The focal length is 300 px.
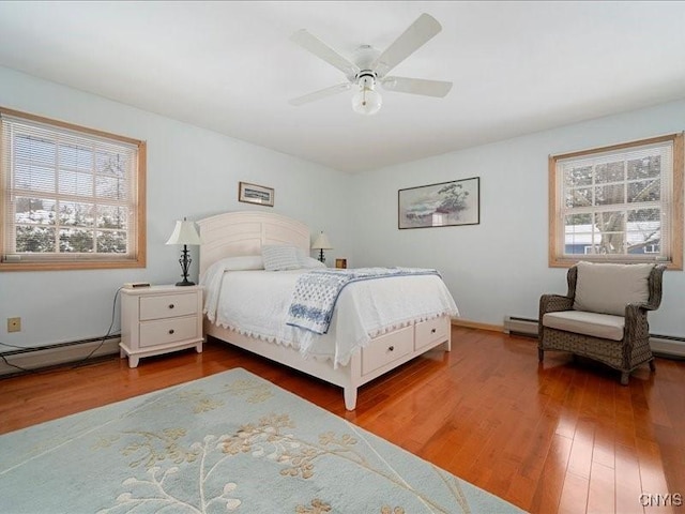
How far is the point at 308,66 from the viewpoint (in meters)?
2.39

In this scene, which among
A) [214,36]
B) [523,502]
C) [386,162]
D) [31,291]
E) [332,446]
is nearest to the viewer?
[523,502]

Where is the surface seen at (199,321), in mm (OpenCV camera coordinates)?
(-1454, 659, 3068)

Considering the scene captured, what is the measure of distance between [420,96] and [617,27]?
4.50ft

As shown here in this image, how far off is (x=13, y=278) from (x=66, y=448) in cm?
184

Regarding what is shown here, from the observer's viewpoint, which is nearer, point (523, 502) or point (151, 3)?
point (523, 502)

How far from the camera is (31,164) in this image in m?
2.61

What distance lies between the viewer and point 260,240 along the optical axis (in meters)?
4.07

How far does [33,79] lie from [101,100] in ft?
1.49

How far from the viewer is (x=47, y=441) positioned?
156 centimetres

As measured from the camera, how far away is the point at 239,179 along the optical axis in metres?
3.99

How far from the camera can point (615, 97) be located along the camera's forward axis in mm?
2855

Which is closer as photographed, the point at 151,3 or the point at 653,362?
the point at 151,3

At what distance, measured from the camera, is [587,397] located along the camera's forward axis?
6.98 ft

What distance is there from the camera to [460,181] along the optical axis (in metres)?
4.31

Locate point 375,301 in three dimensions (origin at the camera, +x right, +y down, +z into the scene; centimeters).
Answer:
(23, 32, 216)

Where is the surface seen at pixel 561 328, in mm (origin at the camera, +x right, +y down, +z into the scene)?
(1967, 639, 2709)

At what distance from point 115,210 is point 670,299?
5.60m

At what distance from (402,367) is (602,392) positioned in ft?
4.74

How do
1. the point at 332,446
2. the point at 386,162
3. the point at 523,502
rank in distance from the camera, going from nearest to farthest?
the point at 523,502
the point at 332,446
the point at 386,162

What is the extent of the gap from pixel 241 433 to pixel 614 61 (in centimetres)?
364

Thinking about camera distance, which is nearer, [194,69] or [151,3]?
[151,3]

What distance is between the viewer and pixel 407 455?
1.49 meters
